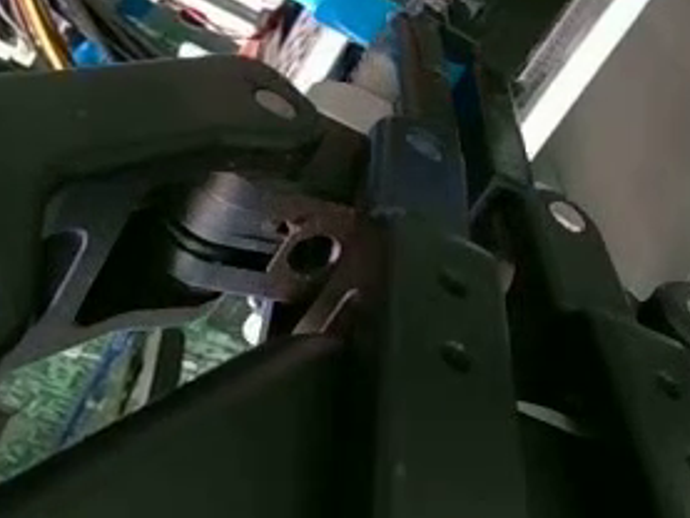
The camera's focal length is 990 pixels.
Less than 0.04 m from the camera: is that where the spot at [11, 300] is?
No.

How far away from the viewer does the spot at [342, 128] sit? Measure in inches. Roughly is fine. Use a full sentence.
The spot at [342, 128] is at a depth of 5 in.

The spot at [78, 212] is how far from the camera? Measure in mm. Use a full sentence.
The distance between the lens and the spot at [78, 212] is 94 mm.

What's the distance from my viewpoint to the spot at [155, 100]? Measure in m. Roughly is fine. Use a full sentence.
Along the camera's viewing axis, the spot at [155, 100] is 0.10 m out.

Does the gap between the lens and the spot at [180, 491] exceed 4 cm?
Yes.

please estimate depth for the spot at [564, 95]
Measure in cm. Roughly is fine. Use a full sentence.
The estimated depth of the spot at [564, 95] from the camera is 17 cm.

